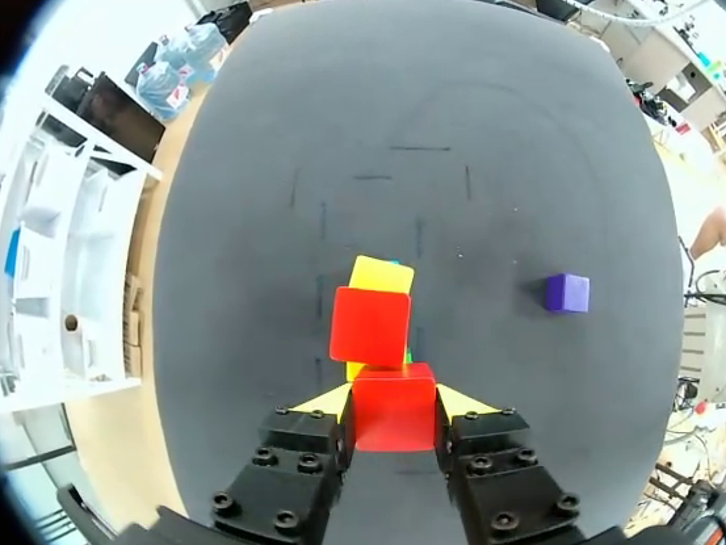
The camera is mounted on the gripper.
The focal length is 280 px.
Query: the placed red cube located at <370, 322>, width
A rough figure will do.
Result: 3 cm
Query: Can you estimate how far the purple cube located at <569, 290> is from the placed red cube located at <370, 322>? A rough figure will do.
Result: 18 cm
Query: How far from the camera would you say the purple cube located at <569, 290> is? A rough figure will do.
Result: 20 cm
